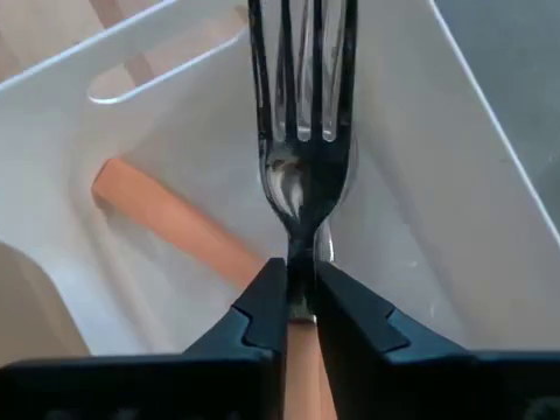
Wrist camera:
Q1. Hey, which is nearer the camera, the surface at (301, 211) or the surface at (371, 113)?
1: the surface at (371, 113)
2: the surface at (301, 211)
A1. 2

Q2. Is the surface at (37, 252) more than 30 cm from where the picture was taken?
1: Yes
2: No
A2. 2

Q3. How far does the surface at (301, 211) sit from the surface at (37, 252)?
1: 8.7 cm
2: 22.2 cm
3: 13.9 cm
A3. 1

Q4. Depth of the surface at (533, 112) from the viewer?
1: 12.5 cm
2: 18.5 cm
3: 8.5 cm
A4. 2

